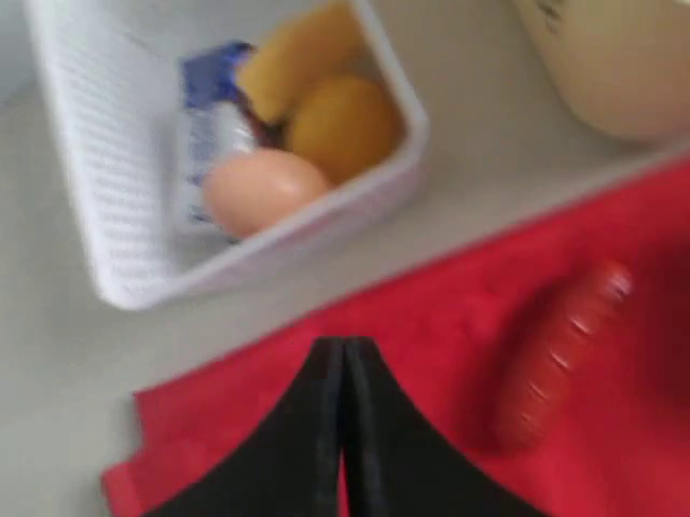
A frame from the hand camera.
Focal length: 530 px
Work out how much farther the spot at (427,170) lies from the camera than the spot at (266,231) does.
Answer: approx. 7.6 cm
Less than 80 cm between the lens and the spot at (64,183)? Return a boolean.
Answer: true
What's the depth to the spot at (250,315)?
Answer: approx. 29.7 cm
Now find how far the spot at (427,170) is from the spot at (250,315).
Answer: approx. 12.6 cm
